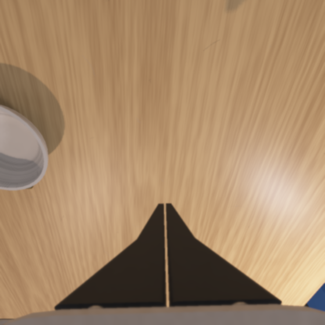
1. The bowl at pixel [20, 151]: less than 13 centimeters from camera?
No.
